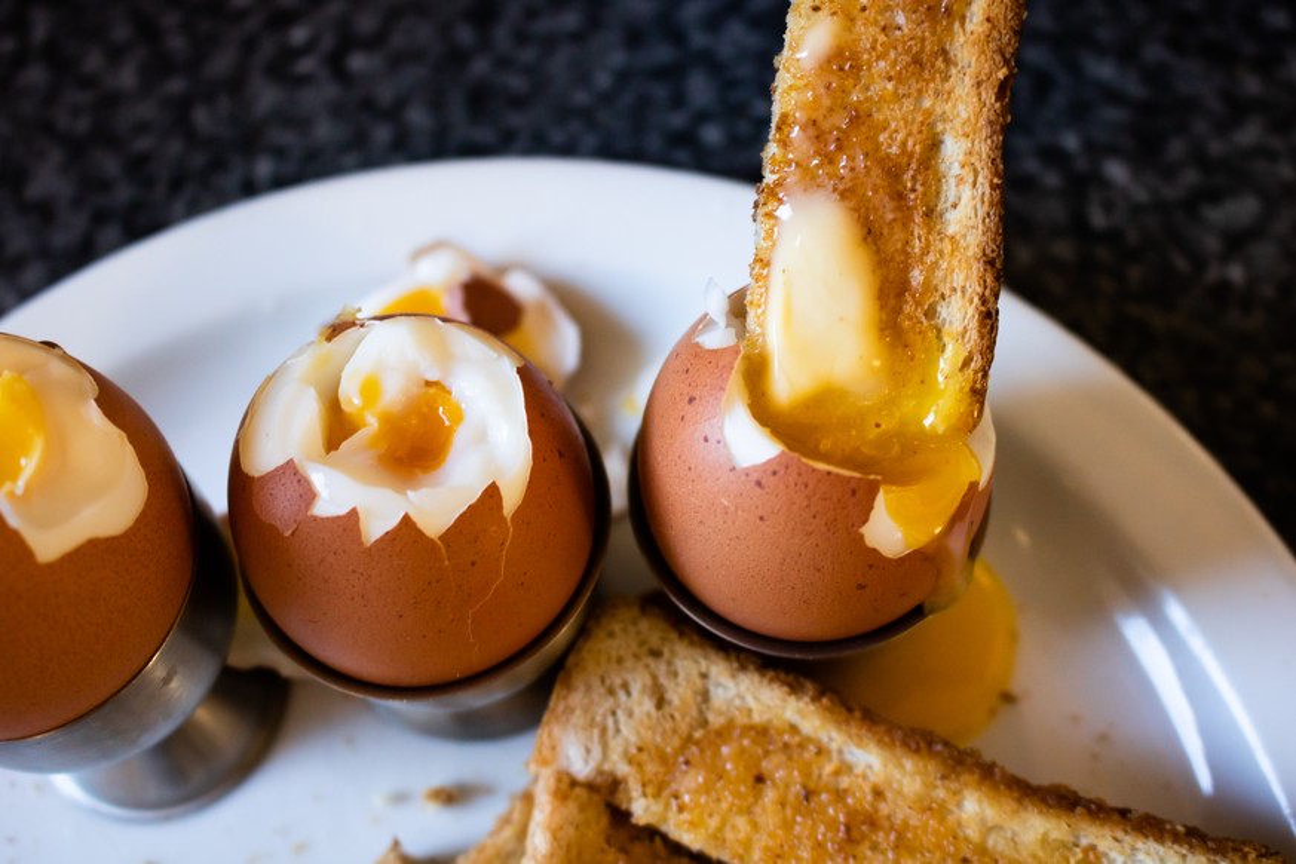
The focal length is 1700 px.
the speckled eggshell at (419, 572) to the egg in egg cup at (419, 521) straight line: 0.7 centimeters.
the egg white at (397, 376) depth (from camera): 20.6 centimeters.
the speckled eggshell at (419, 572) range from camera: 20.3 centimeters.
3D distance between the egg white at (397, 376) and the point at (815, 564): 5.6 centimeters.
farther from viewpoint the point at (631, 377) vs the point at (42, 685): The point at (631, 377).
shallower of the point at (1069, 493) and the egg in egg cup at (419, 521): The egg in egg cup at (419, 521).
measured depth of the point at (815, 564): 20.8 centimeters.
